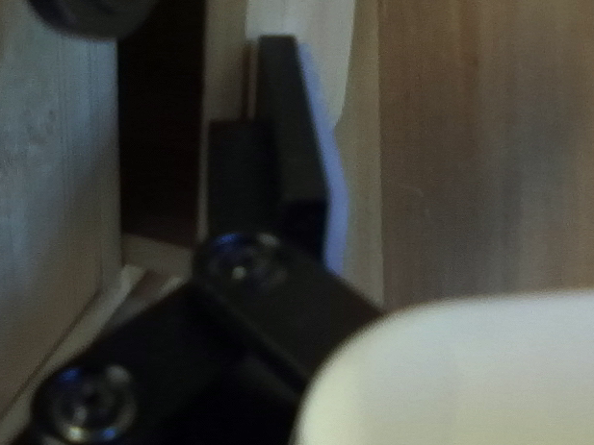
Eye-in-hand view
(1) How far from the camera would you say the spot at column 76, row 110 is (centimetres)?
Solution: Roughly 13.5 cm from the viewpoint.
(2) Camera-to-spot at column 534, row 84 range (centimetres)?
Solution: Somewhere near 21.4 cm.
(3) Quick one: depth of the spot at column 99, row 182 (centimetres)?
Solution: Maybe 14.9 cm.
